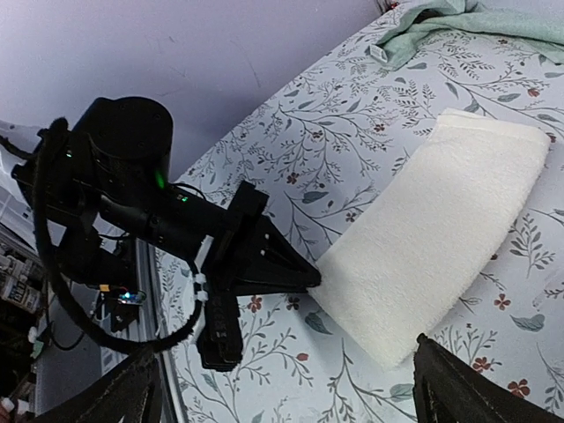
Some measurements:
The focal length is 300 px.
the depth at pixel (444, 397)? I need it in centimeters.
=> 7.1
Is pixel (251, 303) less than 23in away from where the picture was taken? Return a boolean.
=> true
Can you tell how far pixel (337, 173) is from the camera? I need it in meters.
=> 0.342
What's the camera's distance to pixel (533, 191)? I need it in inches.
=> 7.9
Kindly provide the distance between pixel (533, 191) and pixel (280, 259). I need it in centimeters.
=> 23.9
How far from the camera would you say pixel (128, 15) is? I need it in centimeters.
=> 41.6
